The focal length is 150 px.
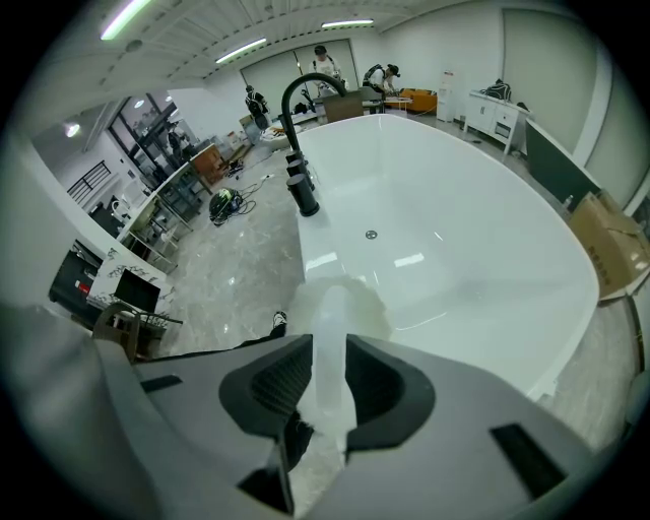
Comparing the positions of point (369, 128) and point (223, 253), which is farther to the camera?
point (223, 253)

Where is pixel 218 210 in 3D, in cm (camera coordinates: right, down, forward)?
(-132.7, -61.9, 156.2)

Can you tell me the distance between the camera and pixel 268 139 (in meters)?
2.412

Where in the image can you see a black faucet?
(287,120)

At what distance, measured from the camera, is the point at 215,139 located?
3424 millimetres

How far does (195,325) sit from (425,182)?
1.826 meters

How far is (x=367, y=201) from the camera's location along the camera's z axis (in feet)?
3.139

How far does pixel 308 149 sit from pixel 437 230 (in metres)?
0.967

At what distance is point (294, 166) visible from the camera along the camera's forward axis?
332mm

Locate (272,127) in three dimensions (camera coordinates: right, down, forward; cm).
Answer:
(-117.0, -278.5, 246.0)

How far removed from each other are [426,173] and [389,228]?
36.0 cm

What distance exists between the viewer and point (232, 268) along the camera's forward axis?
1.131m

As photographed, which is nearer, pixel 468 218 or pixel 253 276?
pixel 468 218

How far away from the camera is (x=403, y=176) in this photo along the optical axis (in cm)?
84.0

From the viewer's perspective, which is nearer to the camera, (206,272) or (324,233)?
(324,233)

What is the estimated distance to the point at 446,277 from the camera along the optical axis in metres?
0.579

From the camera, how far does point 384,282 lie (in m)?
0.650

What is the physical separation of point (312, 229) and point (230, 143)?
6.078m
